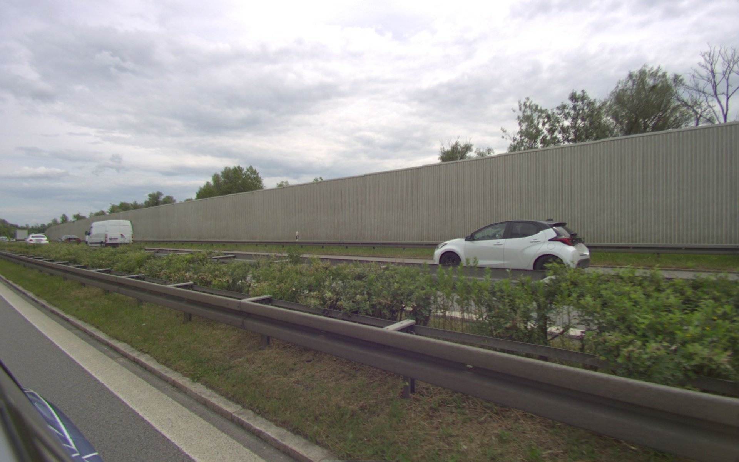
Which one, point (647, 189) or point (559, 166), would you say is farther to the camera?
point (559, 166)

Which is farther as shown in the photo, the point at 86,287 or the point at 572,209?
the point at 572,209

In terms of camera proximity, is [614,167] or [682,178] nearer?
[682,178]

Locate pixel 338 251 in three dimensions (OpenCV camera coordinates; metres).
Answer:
(-1.38, 1.15, 21.10)

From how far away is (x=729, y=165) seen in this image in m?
12.2

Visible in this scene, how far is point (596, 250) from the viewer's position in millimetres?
8228

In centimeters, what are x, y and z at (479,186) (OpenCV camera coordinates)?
(537, -197, 1778)

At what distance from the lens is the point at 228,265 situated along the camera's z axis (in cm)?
732

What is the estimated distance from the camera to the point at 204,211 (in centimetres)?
3646

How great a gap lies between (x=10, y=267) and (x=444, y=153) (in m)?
41.1

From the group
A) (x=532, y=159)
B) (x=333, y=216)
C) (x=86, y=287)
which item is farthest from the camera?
(x=333, y=216)

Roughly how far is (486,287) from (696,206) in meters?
13.9

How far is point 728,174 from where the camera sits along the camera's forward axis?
1226 cm

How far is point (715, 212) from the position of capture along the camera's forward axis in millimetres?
12481

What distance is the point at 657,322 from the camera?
217 centimetres

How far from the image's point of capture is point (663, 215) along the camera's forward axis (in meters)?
13.4

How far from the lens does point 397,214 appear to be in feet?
68.9

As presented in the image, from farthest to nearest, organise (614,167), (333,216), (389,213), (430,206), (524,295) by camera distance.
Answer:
(333,216) > (389,213) > (430,206) > (614,167) > (524,295)

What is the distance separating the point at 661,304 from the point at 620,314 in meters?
0.24

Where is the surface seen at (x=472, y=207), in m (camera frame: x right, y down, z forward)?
(5.13, -1.00, 18.07)

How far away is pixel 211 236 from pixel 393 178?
21.7 m

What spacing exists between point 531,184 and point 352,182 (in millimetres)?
10482

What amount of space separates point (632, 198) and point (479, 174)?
6.01 metres
